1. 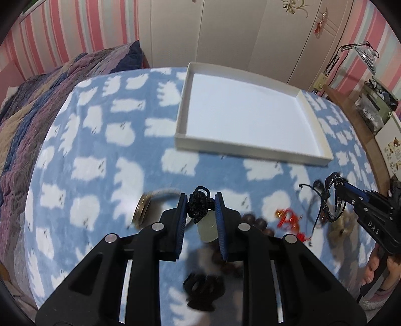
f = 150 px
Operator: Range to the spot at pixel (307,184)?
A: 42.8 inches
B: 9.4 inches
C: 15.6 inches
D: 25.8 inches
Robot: B
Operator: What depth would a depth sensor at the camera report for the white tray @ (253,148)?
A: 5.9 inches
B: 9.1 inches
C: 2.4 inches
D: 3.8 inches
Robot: B
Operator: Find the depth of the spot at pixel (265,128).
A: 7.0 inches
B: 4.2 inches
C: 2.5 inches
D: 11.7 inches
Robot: D
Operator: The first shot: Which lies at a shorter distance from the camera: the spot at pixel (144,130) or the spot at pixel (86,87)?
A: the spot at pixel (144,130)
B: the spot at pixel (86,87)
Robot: A
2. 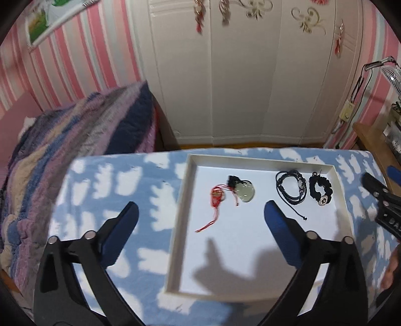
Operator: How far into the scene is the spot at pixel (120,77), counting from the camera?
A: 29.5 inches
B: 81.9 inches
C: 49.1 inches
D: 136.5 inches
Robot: C
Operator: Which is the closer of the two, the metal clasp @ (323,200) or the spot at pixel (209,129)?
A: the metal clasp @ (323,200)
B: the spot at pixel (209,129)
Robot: A
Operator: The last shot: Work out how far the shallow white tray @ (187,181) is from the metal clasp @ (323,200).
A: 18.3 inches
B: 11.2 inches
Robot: B
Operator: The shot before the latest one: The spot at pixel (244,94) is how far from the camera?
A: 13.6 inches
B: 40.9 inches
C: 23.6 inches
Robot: A
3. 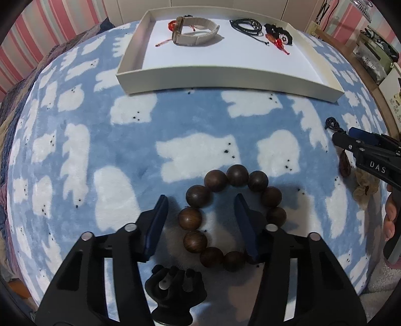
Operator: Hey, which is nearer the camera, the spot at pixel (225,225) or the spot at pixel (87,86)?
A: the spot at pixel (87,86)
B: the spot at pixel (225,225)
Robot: B
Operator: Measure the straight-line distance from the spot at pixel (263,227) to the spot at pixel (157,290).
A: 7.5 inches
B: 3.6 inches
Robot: B
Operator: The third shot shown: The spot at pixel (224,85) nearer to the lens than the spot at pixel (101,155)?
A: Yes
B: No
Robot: B
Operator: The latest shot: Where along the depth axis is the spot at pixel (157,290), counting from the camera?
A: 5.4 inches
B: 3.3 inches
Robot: B
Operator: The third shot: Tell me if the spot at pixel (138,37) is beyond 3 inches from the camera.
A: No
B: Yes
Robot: B
